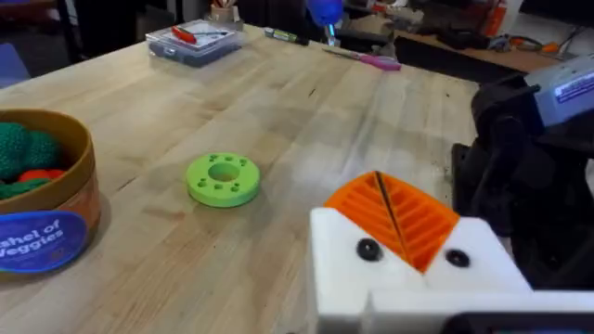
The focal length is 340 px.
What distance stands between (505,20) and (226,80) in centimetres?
200.4

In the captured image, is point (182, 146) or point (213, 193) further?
point (182, 146)

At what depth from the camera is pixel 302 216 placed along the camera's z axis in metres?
0.399

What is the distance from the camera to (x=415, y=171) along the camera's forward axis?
20.12 inches

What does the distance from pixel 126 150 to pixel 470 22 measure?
207.3 cm

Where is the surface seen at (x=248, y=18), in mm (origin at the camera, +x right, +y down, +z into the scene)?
(-233, -769, 1705)

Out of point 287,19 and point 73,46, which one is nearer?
point 287,19

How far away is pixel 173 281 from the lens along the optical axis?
0.308 m

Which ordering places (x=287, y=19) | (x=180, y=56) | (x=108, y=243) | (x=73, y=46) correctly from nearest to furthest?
(x=108, y=243)
(x=180, y=56)
(x=287, y=19)
(x=73, y=46)

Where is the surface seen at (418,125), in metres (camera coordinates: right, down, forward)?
(0.232, -0.084, 0.633)

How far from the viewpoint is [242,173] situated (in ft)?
1.361

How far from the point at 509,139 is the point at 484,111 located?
4.1 cm

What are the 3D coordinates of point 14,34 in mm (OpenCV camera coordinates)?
(-2331, -1129, 2812)

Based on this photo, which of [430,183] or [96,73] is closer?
[430,183]

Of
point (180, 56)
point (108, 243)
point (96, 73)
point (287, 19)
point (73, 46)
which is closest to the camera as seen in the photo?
point (108, 243)

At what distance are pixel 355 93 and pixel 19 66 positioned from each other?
144.3 centimetres

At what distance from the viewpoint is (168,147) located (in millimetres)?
471

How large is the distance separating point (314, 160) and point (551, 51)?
6.426 feet

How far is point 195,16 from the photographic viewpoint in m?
2.719

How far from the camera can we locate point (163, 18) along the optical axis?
225.3 cm

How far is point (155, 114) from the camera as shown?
1.760 feet

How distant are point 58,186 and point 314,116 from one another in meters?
0.426

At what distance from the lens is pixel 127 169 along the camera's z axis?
423 mm
